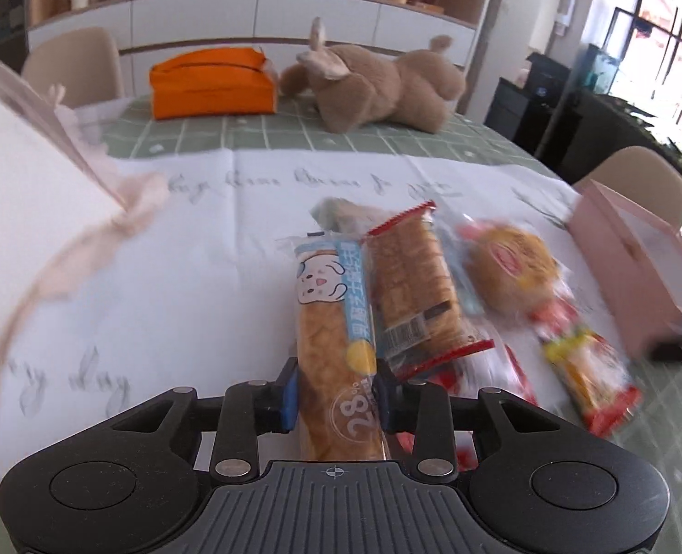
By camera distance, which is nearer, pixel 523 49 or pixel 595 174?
pixel 595 174

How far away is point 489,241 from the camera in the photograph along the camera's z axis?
224 mm

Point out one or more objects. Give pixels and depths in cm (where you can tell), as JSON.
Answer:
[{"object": "orange pouch", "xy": [213, 83], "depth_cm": 32.6}, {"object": "red-edged cracker pack", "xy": [410, 285], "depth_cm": 16.0}, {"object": "brown plush toy", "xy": [378, 87], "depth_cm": 34.9}, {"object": "red-and-yellow packet", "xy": [594, 376], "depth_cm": 17.3}, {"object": "blue-and-clear wrapper", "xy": [328, 321]}, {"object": "clear wrapper", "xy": [512, 266]}]

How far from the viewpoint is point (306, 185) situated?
283 mm

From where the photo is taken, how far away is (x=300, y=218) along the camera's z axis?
0.25 metres

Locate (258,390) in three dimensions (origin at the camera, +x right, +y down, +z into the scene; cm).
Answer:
(-2.5, 3.4, 9.7)

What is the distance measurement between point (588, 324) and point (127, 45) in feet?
4.26

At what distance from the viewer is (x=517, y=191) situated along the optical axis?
0.37 metres

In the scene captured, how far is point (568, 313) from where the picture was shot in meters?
0.22

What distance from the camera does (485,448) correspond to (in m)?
0.08

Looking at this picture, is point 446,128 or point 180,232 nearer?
point 180,232

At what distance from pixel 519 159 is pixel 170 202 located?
0.47 metres

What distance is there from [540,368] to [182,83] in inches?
17.20

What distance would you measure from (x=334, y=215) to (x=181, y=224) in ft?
0.37

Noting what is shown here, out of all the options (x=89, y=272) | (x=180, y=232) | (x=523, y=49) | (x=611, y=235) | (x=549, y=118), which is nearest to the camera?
(x=89, y=272)

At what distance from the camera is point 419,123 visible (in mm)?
415

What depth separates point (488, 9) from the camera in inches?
79.64

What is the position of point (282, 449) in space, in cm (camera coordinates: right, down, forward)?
(-2.5, 7.5, 13.4)
